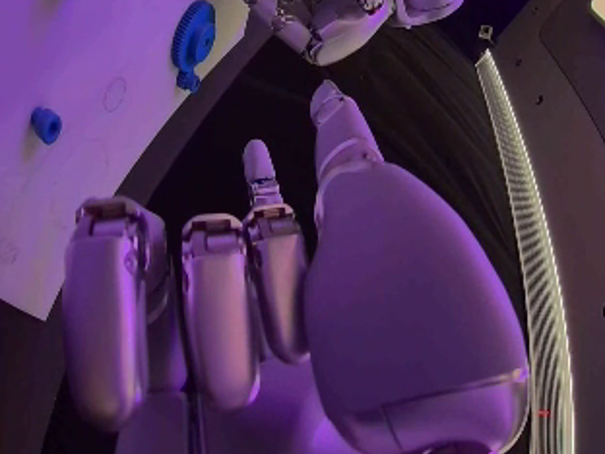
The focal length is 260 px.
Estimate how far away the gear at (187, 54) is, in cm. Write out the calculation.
True size ~ 7.4 cm
Endpoints: (178, 84), (206, 1)
Apparent size = sqrt((206 - 178)**2 + (84 - 1)**2) = 88 px
Distance = focal length * true size / apparent size = 260 * 7.4 / 88 = 21.9 cm
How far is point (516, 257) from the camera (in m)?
1.634
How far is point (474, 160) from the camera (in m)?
1.740
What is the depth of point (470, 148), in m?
1.773
